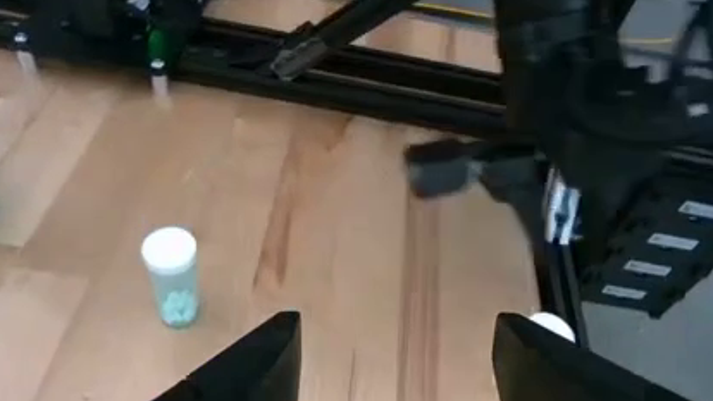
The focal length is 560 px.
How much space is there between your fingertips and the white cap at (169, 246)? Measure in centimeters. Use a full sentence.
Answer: Distance from the claw tips to the white cap at (169, 246) is estimated at 20.0 cm.
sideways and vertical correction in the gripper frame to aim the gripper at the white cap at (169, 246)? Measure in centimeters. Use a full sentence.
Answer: Aligning the claw with the white cap at (169, 246) in the tool frame takes 10.0 cm to the left and 4.0 cm down.
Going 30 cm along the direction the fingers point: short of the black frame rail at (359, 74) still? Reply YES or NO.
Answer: YES
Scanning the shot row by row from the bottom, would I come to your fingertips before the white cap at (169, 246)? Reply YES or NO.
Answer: YES.
